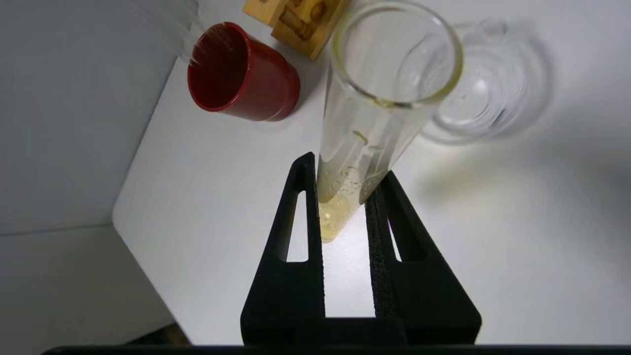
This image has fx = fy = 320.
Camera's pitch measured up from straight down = 30°
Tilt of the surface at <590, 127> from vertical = 90°
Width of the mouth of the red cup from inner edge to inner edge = 73 mm
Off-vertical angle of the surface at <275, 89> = 6°
